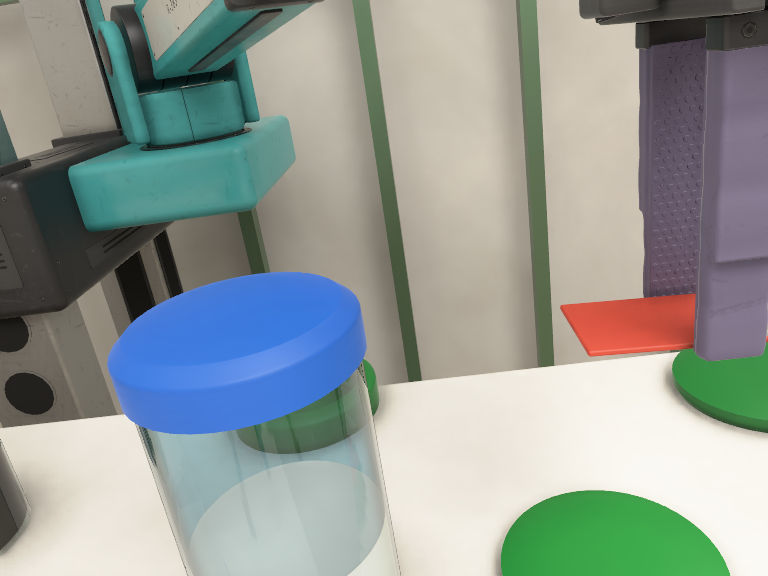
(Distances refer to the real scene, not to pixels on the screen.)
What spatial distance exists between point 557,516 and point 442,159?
1.062 m

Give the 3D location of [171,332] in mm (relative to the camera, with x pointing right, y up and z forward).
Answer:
(-82, -17, 240)

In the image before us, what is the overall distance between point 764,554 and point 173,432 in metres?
0.299

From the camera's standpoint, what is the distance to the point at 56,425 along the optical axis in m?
0.547

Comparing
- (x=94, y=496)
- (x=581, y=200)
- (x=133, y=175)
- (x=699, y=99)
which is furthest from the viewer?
(x=581, y=200)

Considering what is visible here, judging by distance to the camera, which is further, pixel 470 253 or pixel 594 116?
pixel 470 253

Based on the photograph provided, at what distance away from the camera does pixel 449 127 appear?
1.302 m

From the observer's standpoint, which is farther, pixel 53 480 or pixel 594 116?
pixel 594 116

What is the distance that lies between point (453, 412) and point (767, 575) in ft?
0.732

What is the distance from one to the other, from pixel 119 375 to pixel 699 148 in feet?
0.853

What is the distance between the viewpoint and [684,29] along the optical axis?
260 mm

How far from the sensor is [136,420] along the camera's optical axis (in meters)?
0.233

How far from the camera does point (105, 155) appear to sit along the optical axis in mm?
878

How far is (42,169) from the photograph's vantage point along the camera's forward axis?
75.9 cm

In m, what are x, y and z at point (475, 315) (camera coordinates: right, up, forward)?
(0.216, -0.065, 1.460)

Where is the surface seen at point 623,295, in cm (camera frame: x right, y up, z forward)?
(55.4, -1.7, 143.2)

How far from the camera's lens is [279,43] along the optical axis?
1.249 m

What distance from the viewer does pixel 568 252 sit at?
1.397 m

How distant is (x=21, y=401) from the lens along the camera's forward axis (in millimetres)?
830

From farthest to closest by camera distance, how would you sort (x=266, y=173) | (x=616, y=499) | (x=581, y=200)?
(x=581, y=200) > (x=266, y=173) > (x=616, y=499)

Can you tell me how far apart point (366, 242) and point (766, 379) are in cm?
103.3

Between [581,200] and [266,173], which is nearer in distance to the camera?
[266,173]

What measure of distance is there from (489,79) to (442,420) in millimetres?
969
